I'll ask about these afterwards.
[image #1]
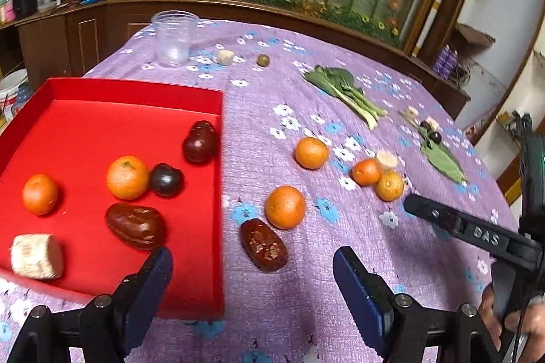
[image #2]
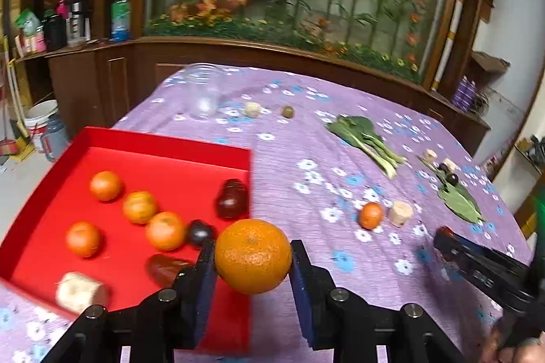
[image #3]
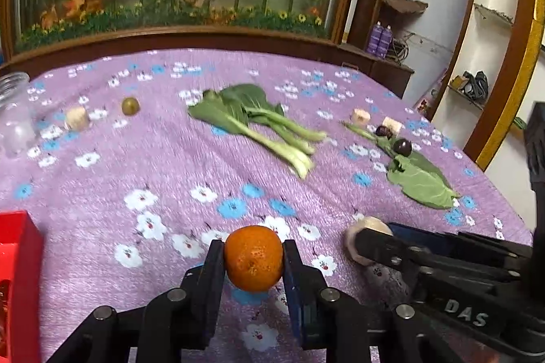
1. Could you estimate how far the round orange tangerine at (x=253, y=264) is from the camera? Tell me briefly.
Looks like 0.102 m.
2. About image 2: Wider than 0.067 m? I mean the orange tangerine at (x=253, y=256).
nope
